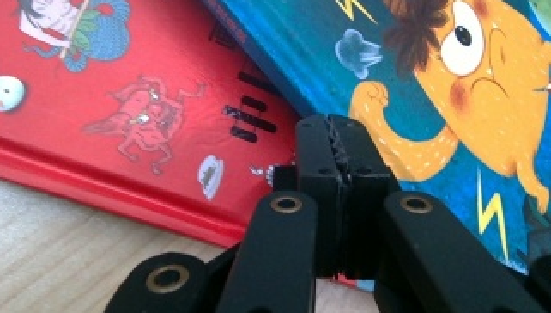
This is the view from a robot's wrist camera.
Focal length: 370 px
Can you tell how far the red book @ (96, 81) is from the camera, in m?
0.106 m.
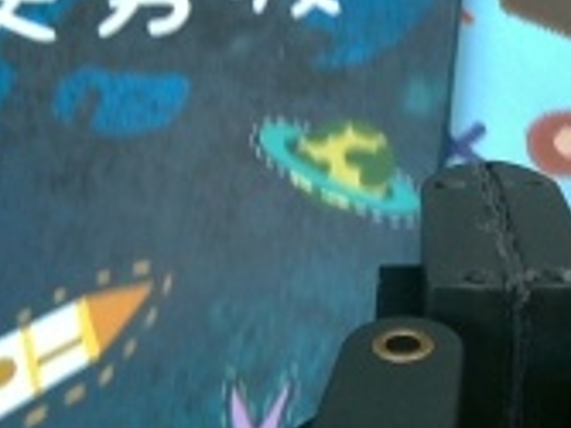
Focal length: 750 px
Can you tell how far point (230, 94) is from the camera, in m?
0.131 m.
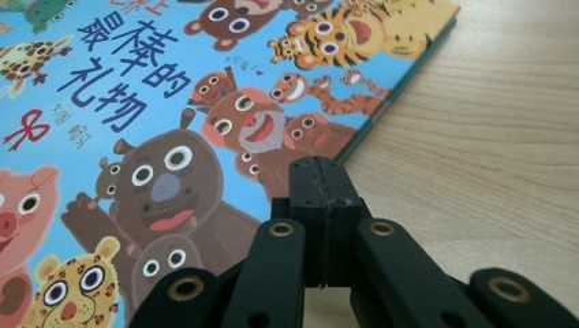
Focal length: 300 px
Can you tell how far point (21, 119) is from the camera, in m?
0.146 m.
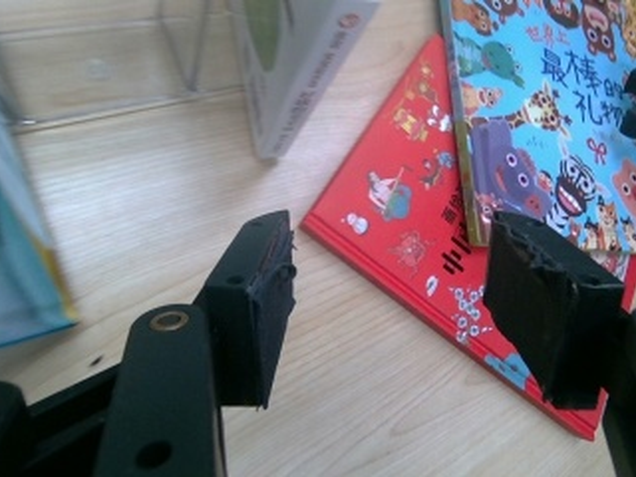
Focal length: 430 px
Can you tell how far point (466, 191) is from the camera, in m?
0.266 m.
